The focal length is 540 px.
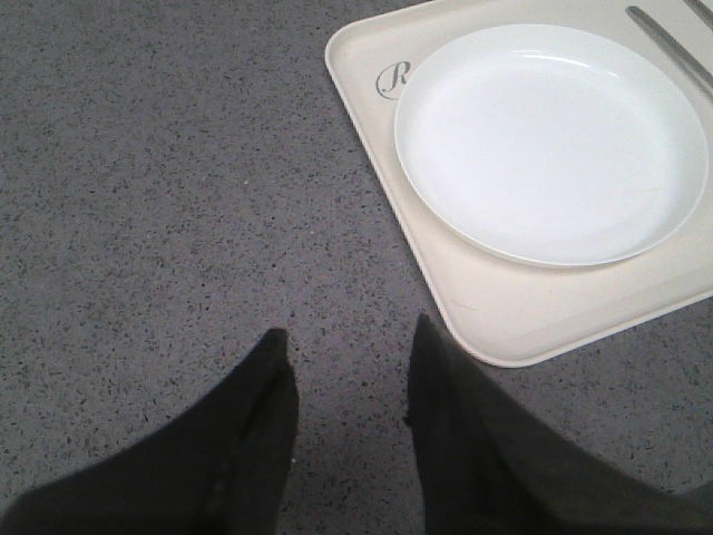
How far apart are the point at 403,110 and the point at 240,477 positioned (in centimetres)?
30.1

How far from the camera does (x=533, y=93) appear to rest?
1.216 ft

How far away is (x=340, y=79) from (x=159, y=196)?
0.474ft

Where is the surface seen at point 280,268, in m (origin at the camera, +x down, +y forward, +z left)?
(0.015, 0.313, 0.044)

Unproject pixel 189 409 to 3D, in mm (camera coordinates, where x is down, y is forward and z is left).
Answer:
(26, 85, 26)

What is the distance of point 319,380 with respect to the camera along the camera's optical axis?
282 millimetres

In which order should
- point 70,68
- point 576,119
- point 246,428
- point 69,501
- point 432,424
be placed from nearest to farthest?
point 69,501 < point 246,428 < point 432,424 < point 576,119 < point 70,68

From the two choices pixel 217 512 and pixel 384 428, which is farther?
pixel 384 428

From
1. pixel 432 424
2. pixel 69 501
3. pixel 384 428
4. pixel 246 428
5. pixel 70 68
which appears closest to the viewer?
pixel 69 501

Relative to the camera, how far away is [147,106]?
1.235 ft

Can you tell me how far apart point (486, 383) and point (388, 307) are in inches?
8.06

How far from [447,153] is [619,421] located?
0.18 m

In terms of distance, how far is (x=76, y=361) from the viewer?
28.9 centimetres

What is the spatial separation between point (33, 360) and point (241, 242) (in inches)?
4.86

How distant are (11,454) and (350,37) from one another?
0.33 metres

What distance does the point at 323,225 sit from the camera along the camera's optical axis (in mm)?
327

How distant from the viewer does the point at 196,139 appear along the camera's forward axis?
361 mm

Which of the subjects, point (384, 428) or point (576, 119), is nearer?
point (384, 428)

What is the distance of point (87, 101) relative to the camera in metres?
0.38

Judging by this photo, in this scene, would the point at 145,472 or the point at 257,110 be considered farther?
the point at 257,110

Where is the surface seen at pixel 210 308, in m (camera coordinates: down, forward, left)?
(0.036, 0.302, 0.081)

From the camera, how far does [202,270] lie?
1.029 feet

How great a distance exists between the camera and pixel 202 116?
0.37 meters
